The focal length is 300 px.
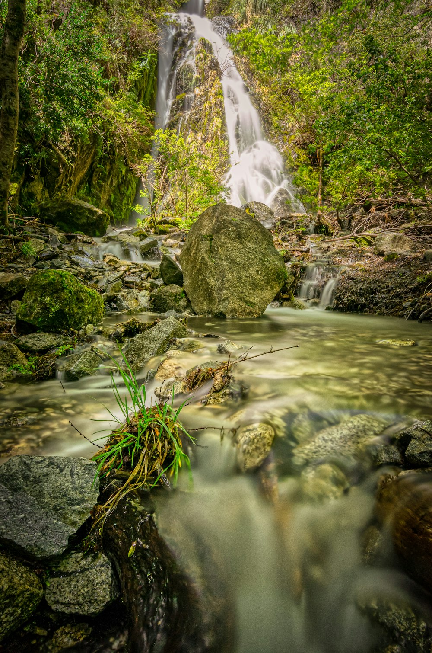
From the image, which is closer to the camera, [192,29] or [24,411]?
[24,411]

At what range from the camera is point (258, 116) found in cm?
2398

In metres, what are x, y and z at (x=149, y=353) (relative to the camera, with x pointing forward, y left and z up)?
(3.39, 0.76, -0.30)

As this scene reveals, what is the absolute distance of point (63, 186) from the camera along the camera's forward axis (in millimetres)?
11852

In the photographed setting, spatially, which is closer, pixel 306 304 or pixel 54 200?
pixel 306 304

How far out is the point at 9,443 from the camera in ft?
6.52

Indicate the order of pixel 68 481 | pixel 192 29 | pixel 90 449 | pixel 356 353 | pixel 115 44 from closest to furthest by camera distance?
pixel 68 481
pixel 90 449
pixel 356 353
pixel 115 44
pixel 192 29

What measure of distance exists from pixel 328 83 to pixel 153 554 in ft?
48.9

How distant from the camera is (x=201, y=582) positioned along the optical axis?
128 centimetres

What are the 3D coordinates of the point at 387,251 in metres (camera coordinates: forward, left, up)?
(8.32, -4.82, 2.10)

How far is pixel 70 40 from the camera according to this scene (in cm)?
780

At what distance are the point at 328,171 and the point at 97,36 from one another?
7850mm

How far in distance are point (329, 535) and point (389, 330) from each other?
469cm

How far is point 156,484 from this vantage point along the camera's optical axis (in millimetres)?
1562

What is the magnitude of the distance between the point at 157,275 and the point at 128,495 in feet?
24.8

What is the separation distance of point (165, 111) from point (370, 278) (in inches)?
907

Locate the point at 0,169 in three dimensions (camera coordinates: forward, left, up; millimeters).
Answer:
(4652, 3379, 2457)

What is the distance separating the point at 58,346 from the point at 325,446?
3217mm

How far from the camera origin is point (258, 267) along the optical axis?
19.8 ft

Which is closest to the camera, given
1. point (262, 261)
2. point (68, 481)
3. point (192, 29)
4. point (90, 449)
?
point (68, 481)

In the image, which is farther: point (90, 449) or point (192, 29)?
point (192, 29)

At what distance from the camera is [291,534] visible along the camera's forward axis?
146cm

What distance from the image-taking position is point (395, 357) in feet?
11.5
